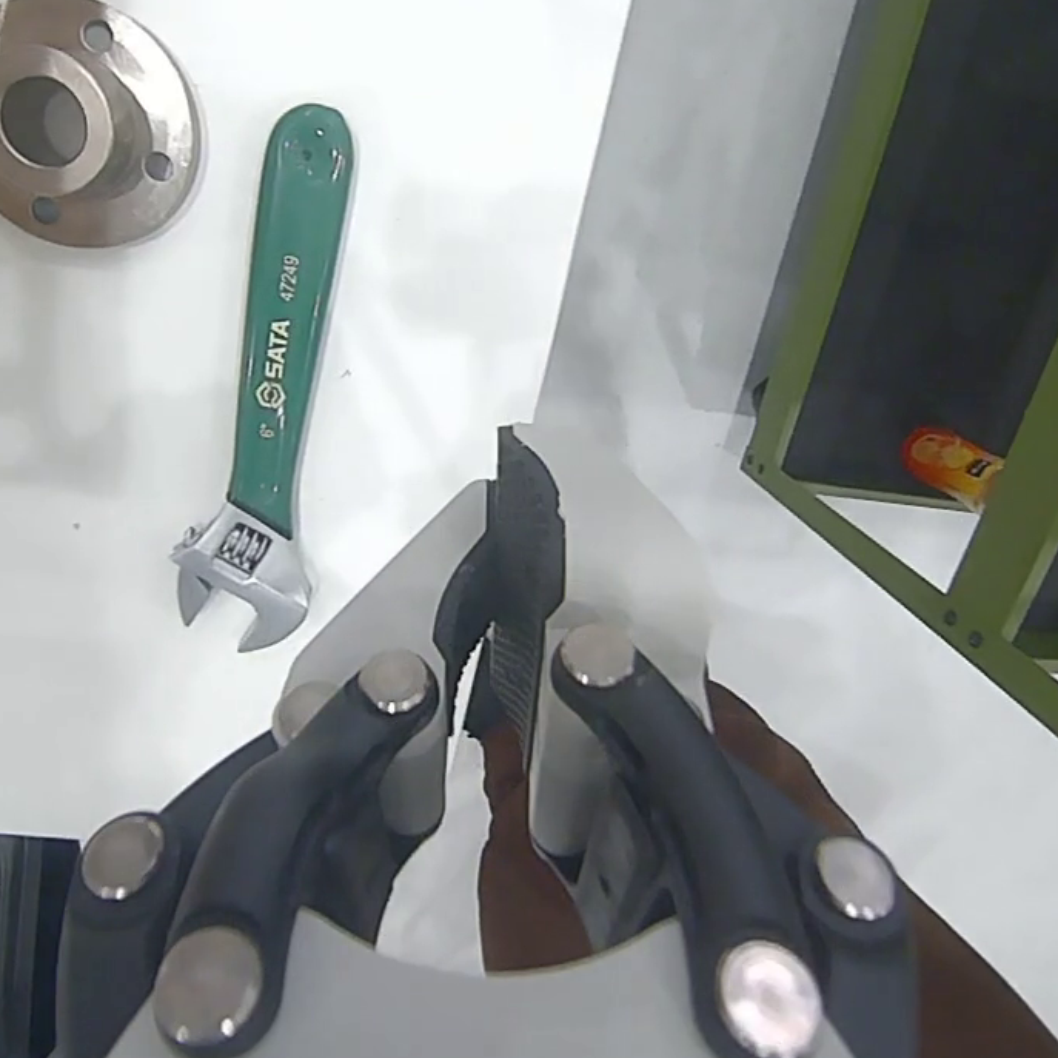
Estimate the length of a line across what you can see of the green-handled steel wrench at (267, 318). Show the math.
Actual size: about 13.5 cm
Edge pixels: (238, 598), (290, 110)
Size in the image = sqrt((290 - 238)^2 + (598 - 110)^2) = 491 px
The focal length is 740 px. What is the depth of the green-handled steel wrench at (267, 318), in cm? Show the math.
Distance from the camera = focal length * actual size / size in the image = 740 * 13.5 / 491 = 20.3 cm
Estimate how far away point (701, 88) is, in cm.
74.9
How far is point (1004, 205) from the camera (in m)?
0.698
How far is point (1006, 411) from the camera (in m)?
0.799
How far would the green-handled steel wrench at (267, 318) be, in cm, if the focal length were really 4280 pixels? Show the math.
Distance from the camera = focal length * actual size / size in the image = 4280 * 13.5 / 491 = 117.7 cm
